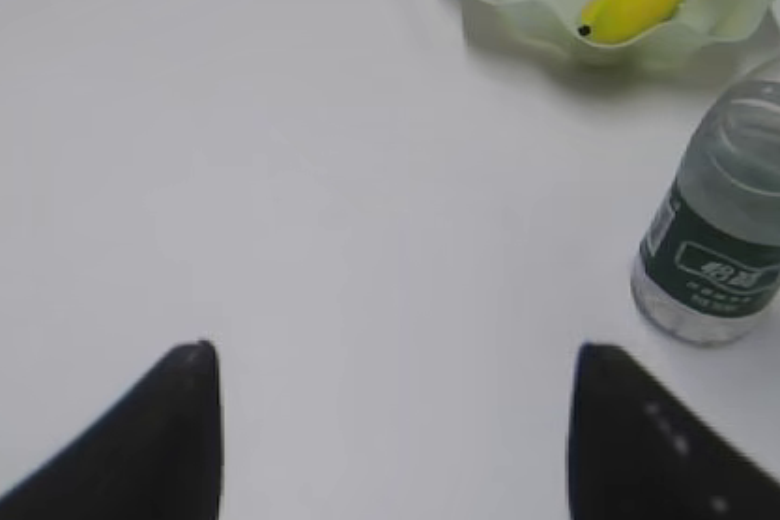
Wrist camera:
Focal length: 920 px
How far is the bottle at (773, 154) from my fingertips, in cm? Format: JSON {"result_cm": 26.1}
